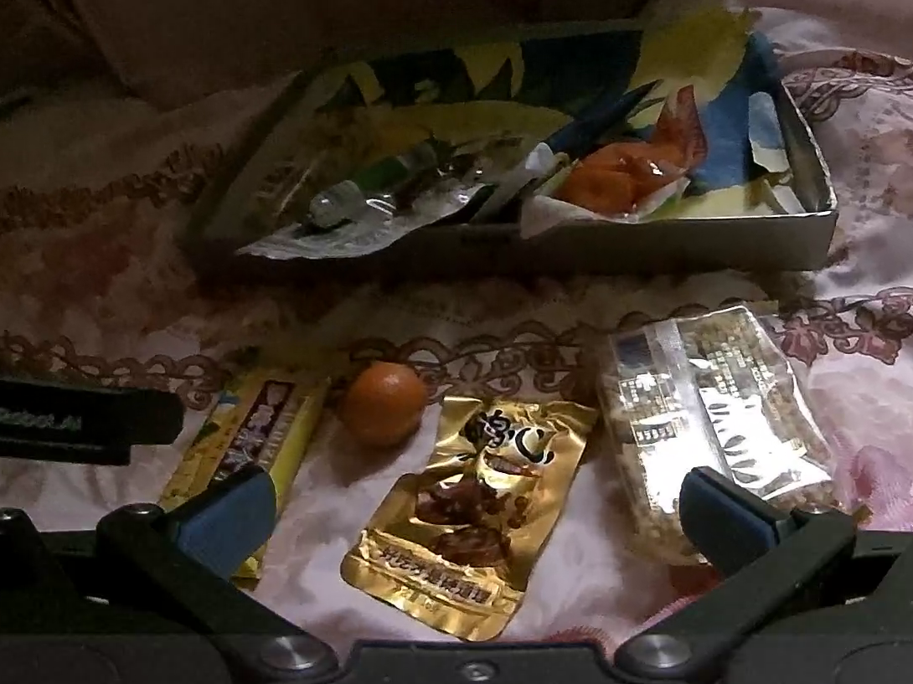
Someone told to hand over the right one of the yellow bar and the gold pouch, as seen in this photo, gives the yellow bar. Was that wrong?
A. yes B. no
A.
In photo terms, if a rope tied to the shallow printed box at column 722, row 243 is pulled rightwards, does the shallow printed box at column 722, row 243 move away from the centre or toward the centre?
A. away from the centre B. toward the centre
A.
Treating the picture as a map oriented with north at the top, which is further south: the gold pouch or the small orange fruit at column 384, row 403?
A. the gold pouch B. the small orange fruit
A.
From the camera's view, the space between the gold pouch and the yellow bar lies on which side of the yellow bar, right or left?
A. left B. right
B.
